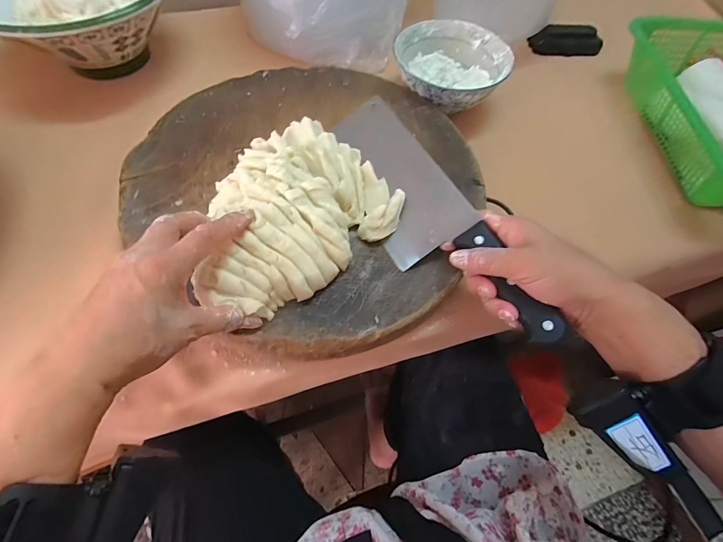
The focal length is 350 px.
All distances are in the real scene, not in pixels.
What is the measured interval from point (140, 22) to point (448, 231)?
16.60 inches

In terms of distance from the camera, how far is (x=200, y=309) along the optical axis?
0.795ft

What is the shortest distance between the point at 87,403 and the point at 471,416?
37.5 cm

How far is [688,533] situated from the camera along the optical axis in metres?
0.850

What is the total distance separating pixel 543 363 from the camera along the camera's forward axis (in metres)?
0.972

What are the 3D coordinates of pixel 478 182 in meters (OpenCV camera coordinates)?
(0.124, -0.094, 0.370)

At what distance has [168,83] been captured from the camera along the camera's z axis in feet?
1.629

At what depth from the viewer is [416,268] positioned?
0.315m

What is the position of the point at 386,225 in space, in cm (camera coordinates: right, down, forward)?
(2.2, -4.2, 31.6)

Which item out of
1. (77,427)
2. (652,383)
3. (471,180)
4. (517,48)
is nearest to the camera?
(77,427)

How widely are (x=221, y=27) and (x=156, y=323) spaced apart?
0.504 metres

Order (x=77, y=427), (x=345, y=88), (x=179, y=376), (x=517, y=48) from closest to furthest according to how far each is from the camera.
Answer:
(x=77, y=427) < (x=179, y=376) < (x=345, y=88) < (x=517, y=48)

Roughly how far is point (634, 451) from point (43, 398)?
1.174 feet

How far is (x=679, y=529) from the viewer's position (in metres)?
0.862

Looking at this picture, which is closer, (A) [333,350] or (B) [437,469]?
(A) [333,350]

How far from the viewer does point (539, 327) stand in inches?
10.12

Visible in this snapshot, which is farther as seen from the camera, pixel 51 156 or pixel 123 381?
pixel 51 156

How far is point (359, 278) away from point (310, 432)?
2.487ft

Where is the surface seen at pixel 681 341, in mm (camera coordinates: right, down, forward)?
(212, 47, 232)

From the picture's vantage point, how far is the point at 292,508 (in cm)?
43.6

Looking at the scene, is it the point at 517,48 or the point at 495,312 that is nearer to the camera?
the point at 495,312

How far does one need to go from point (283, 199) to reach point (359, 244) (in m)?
0.081

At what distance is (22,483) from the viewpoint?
0.169 meters
